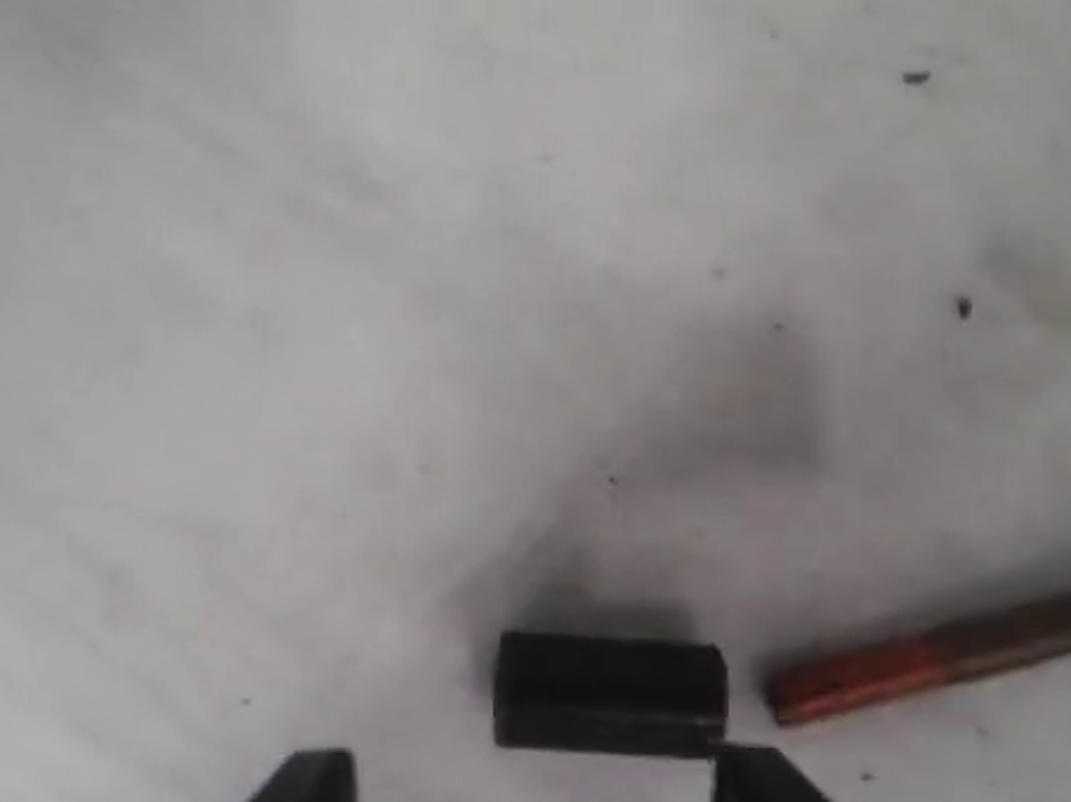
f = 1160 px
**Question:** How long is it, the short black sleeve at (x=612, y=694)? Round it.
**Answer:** Maybe 3 cm.

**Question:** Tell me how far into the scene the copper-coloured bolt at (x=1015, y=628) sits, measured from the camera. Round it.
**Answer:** 19 cm or so.

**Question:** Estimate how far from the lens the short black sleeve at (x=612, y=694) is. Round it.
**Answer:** Its depth is about 17 cm.

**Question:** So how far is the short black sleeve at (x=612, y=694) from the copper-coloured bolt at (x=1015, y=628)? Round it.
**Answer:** ~7 cm

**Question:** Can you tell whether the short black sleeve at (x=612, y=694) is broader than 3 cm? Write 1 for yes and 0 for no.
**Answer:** 0

